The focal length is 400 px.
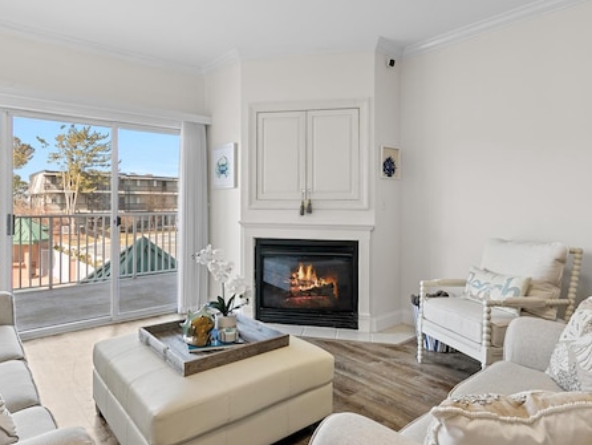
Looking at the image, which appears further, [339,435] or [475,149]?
[475,149]

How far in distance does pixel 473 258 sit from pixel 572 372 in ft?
6.38

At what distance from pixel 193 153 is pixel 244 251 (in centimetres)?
118

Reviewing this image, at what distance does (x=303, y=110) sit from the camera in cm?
367

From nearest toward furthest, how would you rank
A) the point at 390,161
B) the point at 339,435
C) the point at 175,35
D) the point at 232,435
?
the point at 339,435, the point at 232,435, the point at 175,35, the point at 390,161

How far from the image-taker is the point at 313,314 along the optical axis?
3796 mm

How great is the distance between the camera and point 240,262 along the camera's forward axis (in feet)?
12.5

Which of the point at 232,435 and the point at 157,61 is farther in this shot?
the point at 157,61

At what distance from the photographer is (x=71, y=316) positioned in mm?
3519

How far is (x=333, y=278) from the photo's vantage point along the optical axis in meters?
3.77

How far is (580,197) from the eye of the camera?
3007mm

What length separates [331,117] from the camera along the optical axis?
144 inches

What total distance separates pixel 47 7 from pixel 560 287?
4102 mm

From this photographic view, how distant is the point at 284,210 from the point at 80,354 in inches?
82.3

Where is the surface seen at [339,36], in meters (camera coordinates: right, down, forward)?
(0.36, -1.59, 3.38)

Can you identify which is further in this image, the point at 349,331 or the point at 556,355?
the point at 349,331

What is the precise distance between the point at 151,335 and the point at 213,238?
227 centimetres

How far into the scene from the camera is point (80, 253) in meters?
3.67

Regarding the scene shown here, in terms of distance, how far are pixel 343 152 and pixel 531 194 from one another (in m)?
1.48

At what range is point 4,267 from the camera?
9.98 feet

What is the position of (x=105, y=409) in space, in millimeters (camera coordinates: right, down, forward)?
(-955, 934, 1919)

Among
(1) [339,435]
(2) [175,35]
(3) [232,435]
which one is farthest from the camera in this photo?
(2) [175,35]

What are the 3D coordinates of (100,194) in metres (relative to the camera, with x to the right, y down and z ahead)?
(-1.88, -0.27, 3.57)
